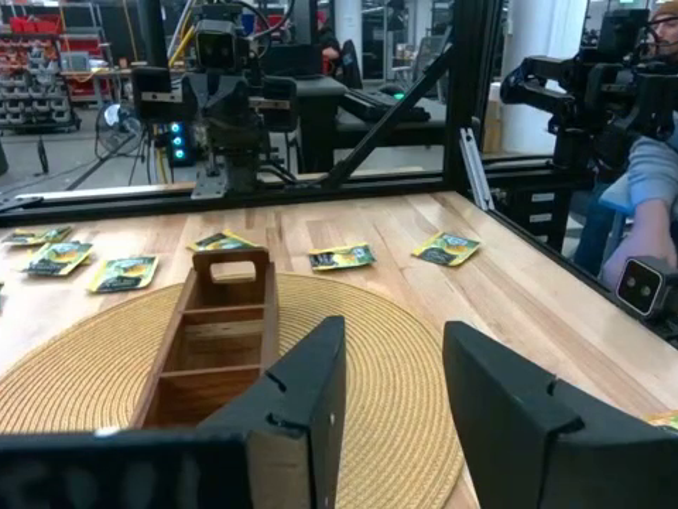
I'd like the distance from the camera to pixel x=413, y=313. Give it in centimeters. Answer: 37.2
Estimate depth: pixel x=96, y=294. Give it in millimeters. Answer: 440
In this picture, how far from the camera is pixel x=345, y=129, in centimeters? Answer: 101.4
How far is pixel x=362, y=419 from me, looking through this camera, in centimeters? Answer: 27.8
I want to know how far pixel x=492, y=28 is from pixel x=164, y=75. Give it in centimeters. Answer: 45.4
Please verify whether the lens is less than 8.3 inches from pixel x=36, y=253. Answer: no
